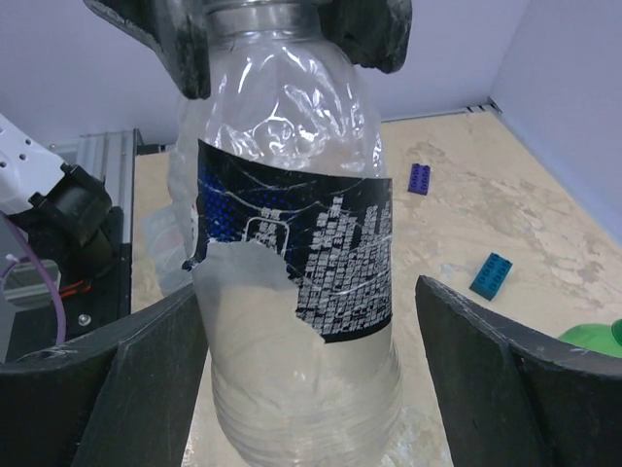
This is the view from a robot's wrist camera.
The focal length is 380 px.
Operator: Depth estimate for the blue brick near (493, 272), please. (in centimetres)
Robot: About 51.0cm
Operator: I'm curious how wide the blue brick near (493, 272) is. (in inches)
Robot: About 1.3in
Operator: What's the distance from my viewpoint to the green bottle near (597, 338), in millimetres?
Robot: About 342mm
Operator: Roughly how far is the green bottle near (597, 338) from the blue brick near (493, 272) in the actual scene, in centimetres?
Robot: About 17.5cm
